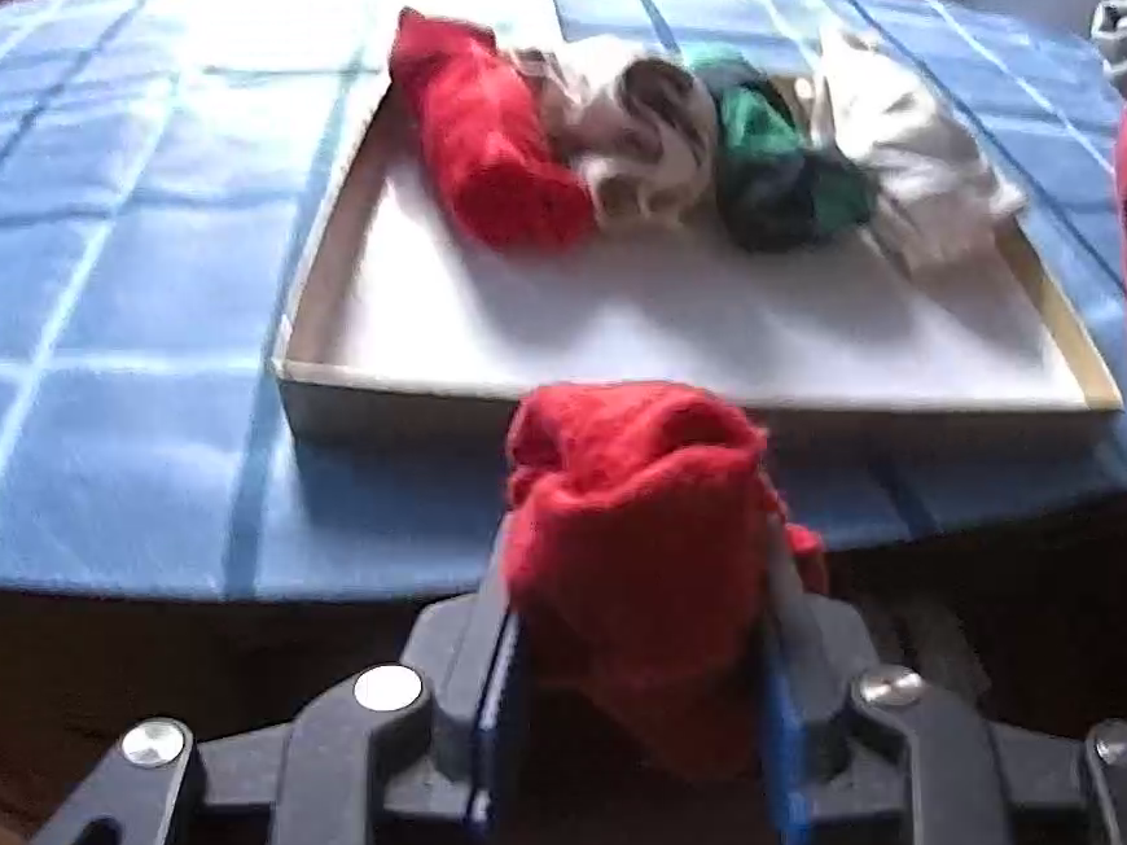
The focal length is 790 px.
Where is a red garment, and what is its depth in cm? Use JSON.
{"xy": [508, 193], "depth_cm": 30.6}
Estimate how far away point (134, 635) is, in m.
0.20
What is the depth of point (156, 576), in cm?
19.3
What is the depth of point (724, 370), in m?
0.29
